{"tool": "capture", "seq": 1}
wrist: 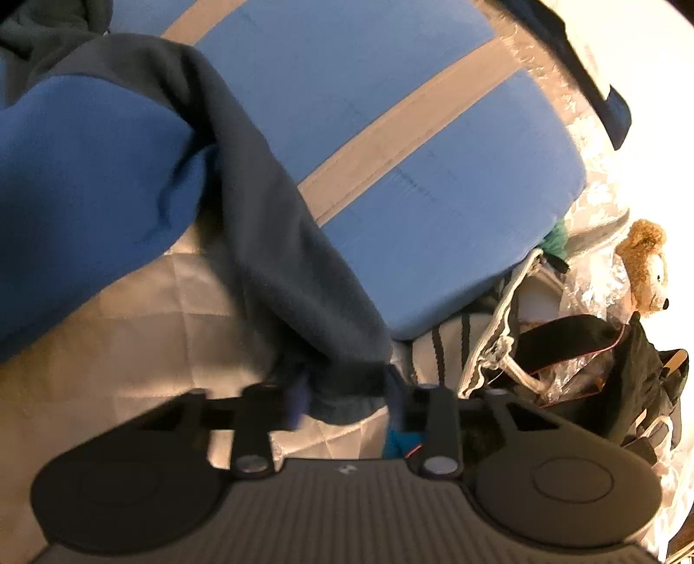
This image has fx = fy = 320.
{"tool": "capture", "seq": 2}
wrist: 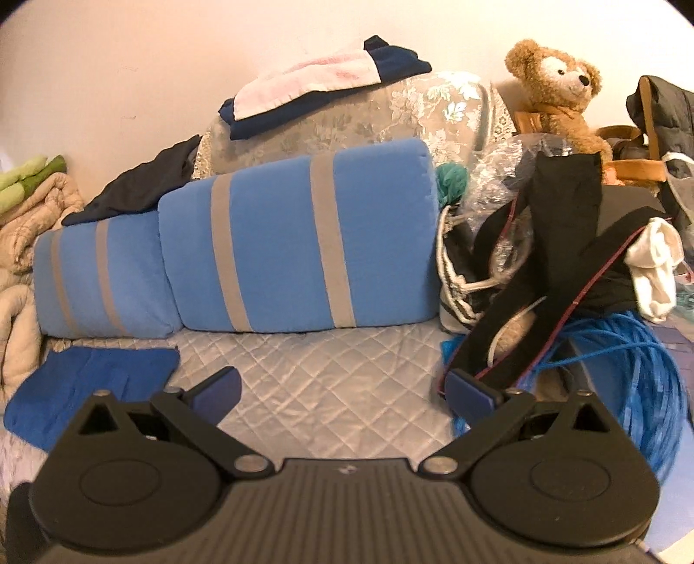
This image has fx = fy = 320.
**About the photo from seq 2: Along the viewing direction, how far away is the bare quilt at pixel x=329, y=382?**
roughly 21.0 in

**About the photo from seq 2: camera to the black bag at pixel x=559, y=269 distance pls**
roughly 14.8 in

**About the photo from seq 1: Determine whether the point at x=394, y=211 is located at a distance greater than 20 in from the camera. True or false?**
false

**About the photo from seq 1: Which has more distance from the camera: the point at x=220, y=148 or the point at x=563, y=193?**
the point at x=563, y=193

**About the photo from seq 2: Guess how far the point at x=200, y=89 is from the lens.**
roughly 29.3 in

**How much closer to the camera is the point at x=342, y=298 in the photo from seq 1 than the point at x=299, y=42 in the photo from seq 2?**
19.6 in

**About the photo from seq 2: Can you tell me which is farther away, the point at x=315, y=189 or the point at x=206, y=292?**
the point at x=206, y=292

